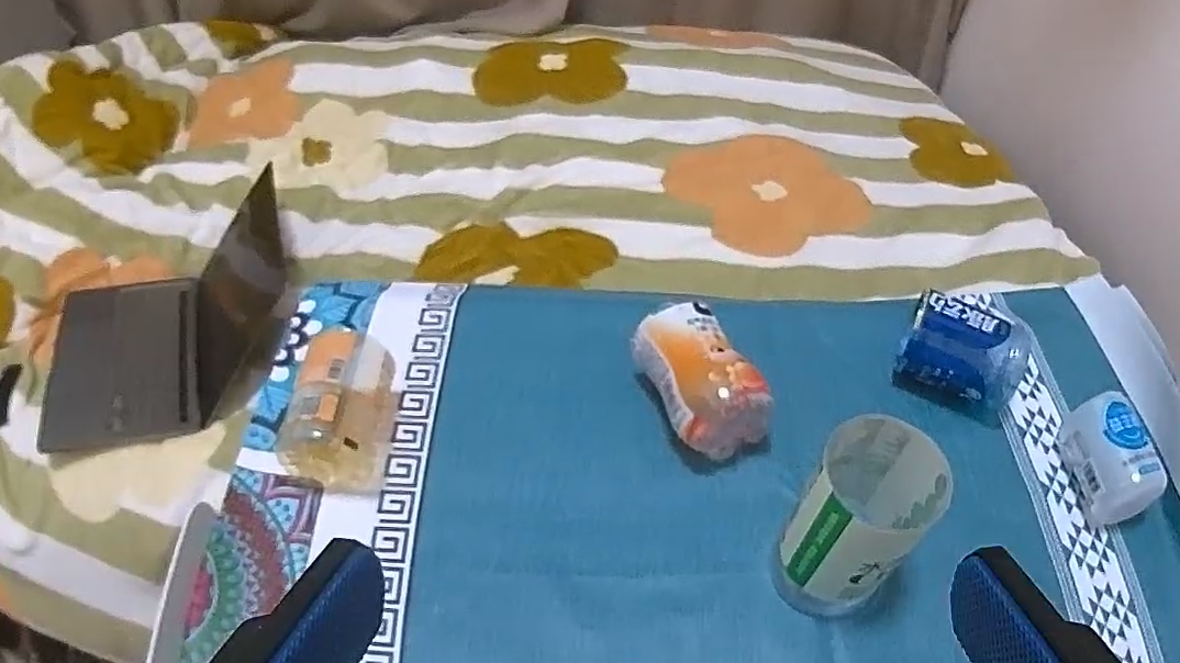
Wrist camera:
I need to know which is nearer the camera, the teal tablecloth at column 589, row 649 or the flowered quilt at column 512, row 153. The teal tablecloth is nearer the lens.
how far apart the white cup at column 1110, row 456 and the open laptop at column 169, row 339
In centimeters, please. They're about 94.5cm apart.
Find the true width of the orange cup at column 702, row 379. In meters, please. 0.055m, roughly.
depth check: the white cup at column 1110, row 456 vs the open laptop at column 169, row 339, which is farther the open laptop
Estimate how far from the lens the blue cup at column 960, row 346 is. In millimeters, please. It's roughly 426mm from the lens.
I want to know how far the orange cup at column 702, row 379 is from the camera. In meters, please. Somewhere near 0.382m.
